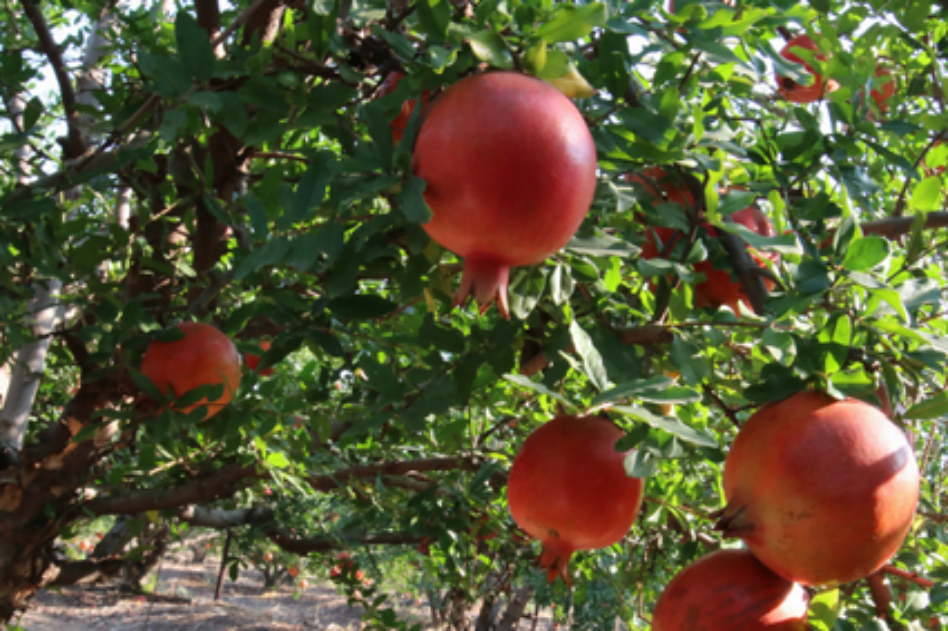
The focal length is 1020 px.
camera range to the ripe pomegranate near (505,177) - 0.451m
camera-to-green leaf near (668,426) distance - 0.495m
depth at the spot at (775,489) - 0.508m
